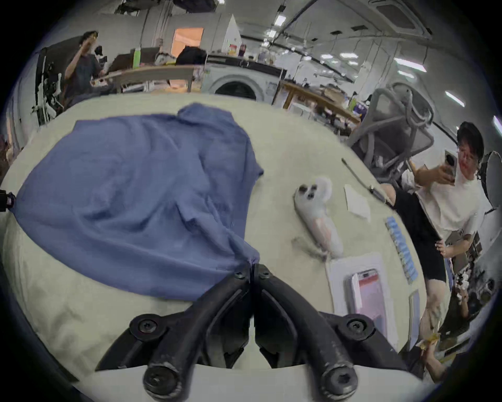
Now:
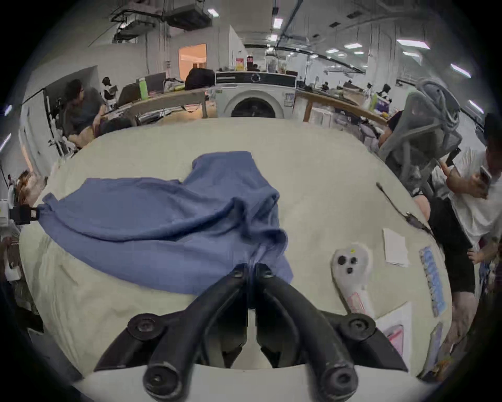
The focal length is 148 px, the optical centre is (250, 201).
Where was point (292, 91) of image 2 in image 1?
[276, 81]
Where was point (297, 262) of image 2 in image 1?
[260, 188]
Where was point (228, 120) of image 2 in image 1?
[212, 95]
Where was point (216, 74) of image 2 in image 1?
[207, 55]
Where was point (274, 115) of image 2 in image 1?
[255, 99]
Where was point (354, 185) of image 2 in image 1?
[319, 154]
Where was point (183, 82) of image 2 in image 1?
[174, 58]
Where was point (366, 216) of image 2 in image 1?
[328, 175]
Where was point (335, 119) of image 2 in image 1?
[315, 118]
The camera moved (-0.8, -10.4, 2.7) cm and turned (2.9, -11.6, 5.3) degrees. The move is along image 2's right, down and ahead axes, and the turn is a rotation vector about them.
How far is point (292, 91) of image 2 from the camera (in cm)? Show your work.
Match in image 1: (276, 81)
Lens distortion: too large to triangulate
Estimated depth ≈ 84.9 cm
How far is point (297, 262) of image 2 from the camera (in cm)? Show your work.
Match in image 1: (260, 188)
Lens distortion: too large to triangulate
Estimated depth ≈ 20.5 cm
